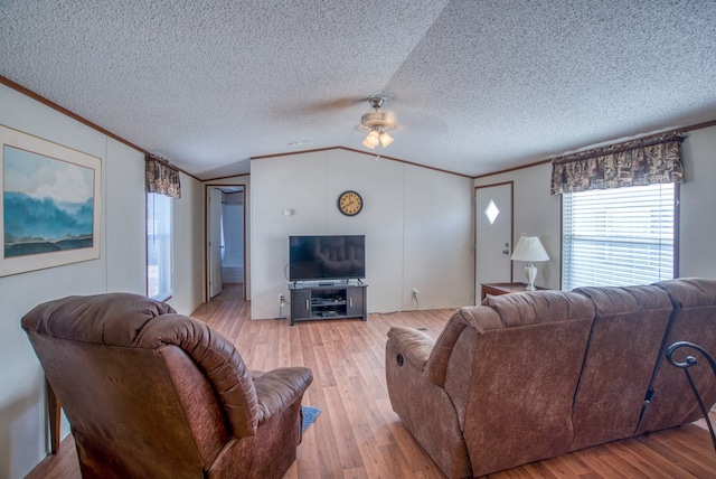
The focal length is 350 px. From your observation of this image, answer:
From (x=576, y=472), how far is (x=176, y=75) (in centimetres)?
324

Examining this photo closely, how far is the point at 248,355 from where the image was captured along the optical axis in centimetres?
364

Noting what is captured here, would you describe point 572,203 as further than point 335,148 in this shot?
No

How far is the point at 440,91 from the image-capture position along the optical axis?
2.75 meters

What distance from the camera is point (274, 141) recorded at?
165 inches

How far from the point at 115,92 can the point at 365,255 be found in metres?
3.57

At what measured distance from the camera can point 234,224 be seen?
8.84 meters

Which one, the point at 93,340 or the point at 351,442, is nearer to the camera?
the point at 93,340

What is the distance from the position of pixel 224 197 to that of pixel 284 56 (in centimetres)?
689

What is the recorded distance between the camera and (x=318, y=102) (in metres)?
3.04

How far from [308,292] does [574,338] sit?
139 inches

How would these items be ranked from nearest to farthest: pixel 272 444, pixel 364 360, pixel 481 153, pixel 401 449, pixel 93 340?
pixel 93 340, pixel 272 444, pixel 401 449, pixel 364 360, pixel 481 153

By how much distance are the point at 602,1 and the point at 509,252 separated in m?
3.68

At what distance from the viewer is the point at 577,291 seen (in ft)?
5.77

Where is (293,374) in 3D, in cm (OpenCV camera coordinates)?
(-35, 74, 191)

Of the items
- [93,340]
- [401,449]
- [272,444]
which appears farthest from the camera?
[401,449]

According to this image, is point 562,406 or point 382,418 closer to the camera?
point 562,406

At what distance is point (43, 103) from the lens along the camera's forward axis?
6.72ft

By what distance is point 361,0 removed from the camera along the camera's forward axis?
171 centimetres

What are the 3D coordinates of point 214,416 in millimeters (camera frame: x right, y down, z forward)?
(-552, 681, 1338)

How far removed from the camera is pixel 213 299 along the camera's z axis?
6.45 m

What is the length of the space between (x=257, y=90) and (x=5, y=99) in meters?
1.38

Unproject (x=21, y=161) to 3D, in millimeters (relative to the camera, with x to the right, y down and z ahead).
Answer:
(-1798, -416, 1863)
